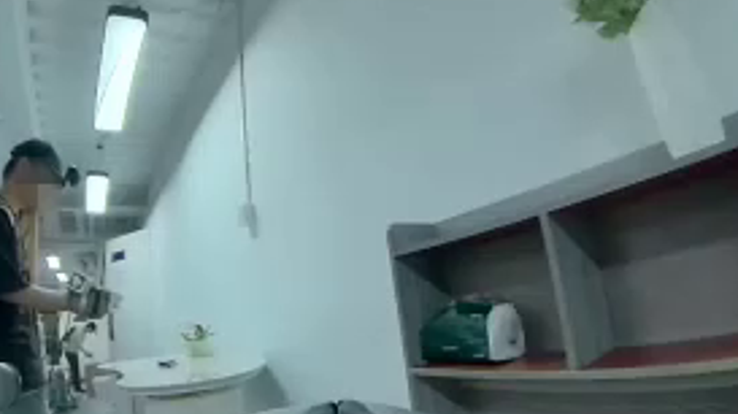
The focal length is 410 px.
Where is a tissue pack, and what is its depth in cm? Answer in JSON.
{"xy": [471, 328], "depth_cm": 61.3}
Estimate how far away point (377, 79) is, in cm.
101.1
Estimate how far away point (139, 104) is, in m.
2.803
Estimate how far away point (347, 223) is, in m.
1.101
